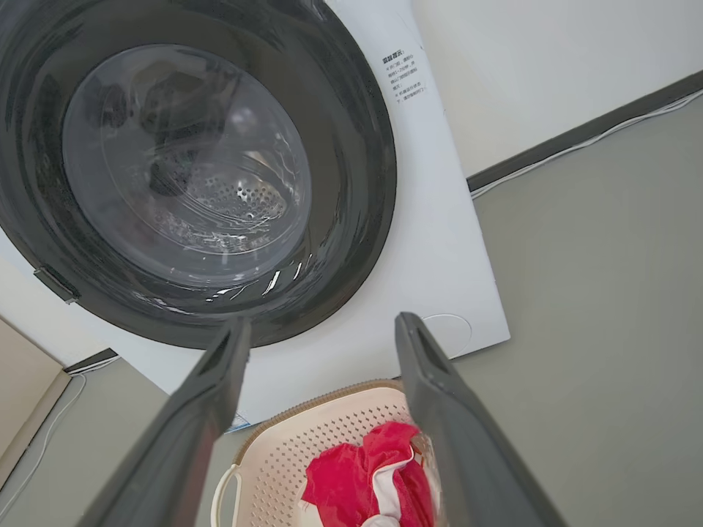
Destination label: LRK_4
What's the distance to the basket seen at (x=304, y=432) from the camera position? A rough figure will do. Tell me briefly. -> About 53 cm from the camera.
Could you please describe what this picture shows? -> A gripper's two fingers reach towards a laundry basket holding red and white fabric, in front of a white washing machine with a dark-rimmed door.
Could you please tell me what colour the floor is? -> The floor is grey.
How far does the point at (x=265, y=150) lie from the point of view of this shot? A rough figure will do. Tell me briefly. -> Roughly 45 cm.
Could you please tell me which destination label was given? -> The destination label is LRK_4.
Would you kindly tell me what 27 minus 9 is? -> It is 18.
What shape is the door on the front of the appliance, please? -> The door is round.
